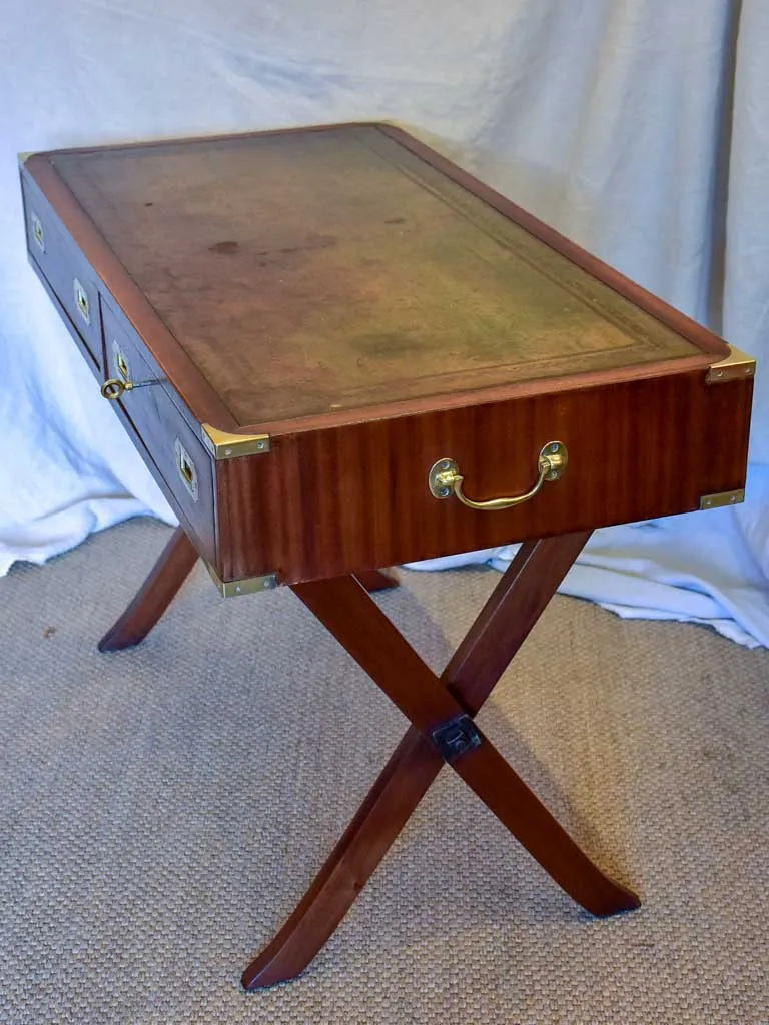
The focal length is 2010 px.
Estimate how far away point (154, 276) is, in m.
2.323
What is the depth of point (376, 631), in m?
2.189
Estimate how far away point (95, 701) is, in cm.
294.0
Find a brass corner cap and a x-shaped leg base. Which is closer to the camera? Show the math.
Brass corner cap: at (232, 442), depth ~ 193.2 cm
X-shaped leg base: at (420, 742), depth ~ 232.8 cm
Depths: 193.2 < 232.8
Answer: brass corner cap
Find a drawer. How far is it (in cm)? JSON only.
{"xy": [161, 430], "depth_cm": 215.6}
